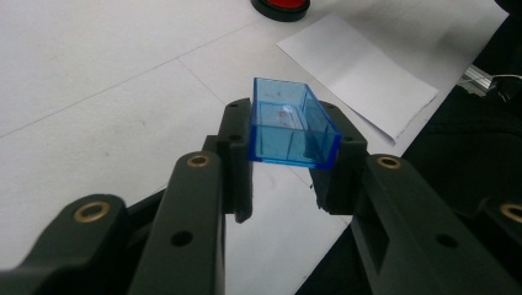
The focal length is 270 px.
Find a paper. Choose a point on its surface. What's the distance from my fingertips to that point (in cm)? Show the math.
Where the fingertips would meet: pixel (272, 136), depth ≈ 10.8 cm
Paper: pixel (372, 84), depth ≈ 27.6 cm
Forward = object depth - fingertip depth = 27.6 - 10.8 = 16.8 cm
Right of the fingertips ≈ 11.1 cm
Down from the fingertips ≈ -6.1 cm
Distance = sqrt(forward^2 + right^2 + down^2) = sqrt(16.8^2 + 11.1^2 + (-6.1)^2) = 21.0 cm
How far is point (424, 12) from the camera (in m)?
0.375
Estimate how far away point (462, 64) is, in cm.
33.1
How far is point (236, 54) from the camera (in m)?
0.256
